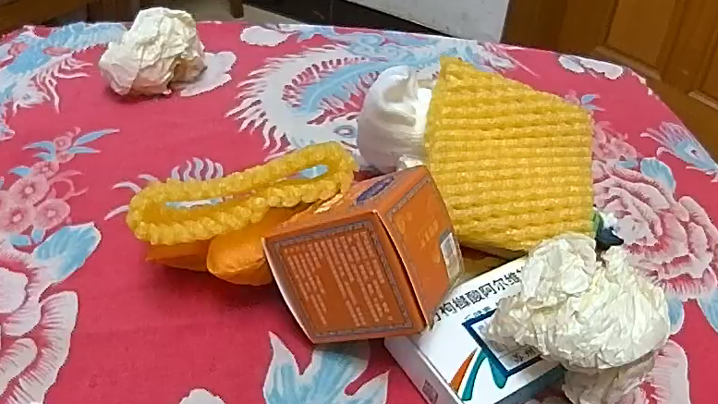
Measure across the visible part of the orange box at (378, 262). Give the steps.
Real size ~ 6.6 cm
Edge pixels: (284, 300), (455, 232)
Apparent size = sqrt((455 - 284)**2 + (300 - 232)**2) = 184 px
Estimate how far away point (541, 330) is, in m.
0.17
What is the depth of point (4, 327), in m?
0.21
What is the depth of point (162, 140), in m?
0.31
